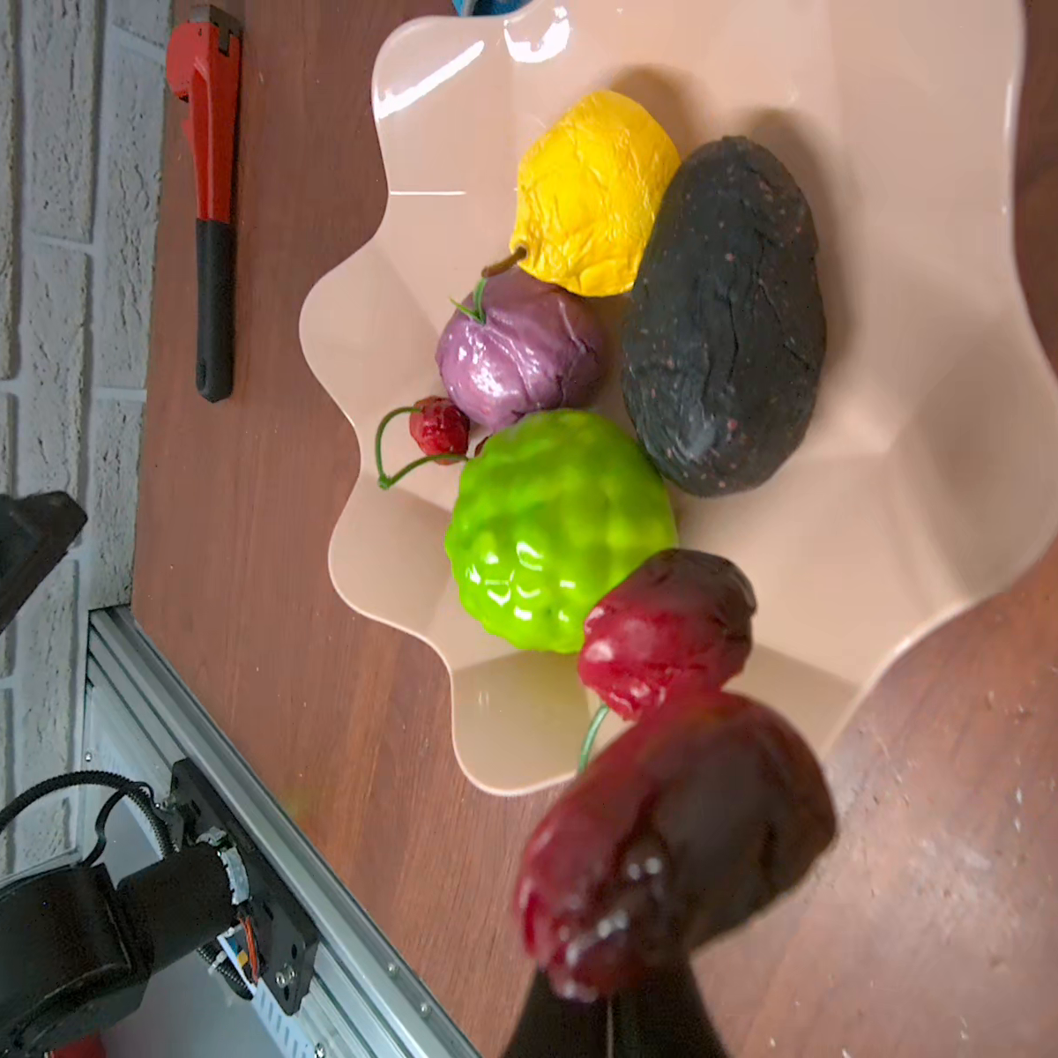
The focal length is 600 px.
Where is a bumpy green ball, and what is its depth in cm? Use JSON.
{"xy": [559, 519], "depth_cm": 16.7}
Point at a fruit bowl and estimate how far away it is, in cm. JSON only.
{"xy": [912, 509], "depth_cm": 14.7}
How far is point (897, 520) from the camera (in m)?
0.152
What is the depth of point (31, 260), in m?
0.473
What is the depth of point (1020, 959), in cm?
18.0
